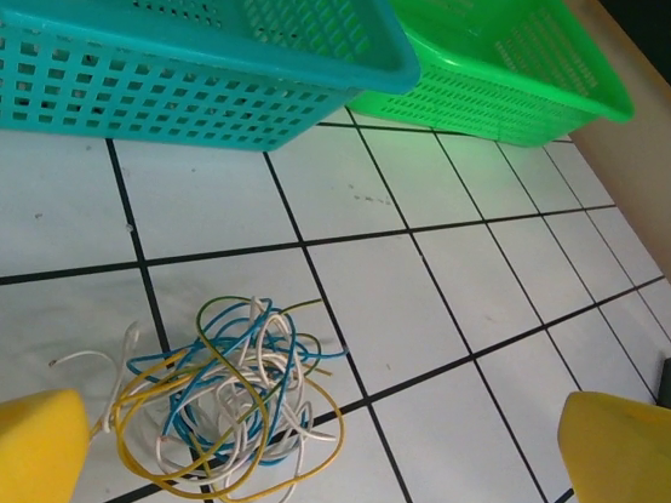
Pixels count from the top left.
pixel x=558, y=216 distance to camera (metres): 0.511
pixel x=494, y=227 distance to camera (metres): 0.431
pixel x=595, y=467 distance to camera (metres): 0.087
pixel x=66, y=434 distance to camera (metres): 0.086
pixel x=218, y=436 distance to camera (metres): 0.213
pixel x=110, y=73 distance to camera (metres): 0.196
